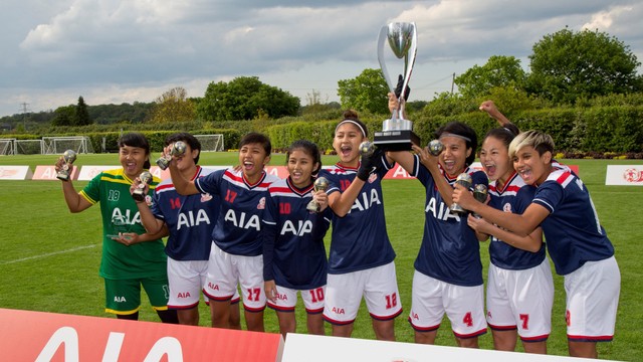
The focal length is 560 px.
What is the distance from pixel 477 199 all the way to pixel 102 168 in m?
22.0

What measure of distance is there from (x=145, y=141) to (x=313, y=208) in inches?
95.7

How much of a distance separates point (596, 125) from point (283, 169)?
1906 centimetres

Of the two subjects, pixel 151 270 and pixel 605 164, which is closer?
pixel 151 270

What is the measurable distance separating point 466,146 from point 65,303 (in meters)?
5.40

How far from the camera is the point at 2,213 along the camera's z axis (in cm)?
1475

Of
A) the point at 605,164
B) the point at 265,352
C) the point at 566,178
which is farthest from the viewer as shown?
the point at 605,164

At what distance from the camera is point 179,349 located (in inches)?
132

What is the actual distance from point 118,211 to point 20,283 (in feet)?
13.0

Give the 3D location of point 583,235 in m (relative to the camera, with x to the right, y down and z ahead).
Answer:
(1.85, 0.39, 3.96)

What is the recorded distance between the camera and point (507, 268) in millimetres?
4125

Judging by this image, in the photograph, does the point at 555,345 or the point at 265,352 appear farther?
the point at 555,345

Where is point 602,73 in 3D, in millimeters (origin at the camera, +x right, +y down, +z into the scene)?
(30467, -11609, 60688)

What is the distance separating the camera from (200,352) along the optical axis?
3.32 meters

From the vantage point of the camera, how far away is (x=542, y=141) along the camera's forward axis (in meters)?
3.93

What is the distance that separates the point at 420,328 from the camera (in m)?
4.34

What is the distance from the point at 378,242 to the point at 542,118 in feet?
94.8

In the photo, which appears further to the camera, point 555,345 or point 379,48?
point 555,345

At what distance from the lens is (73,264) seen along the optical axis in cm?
909

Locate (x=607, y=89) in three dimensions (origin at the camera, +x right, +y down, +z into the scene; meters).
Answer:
(29.86, -9.50, 58.44)

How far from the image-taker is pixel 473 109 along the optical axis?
37.0 m

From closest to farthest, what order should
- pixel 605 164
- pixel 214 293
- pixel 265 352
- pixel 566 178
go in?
1. pixel 265 352
2. pixel 566 178
3. pixel 214 293
4. pixel 605 164

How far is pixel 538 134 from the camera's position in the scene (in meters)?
3.96
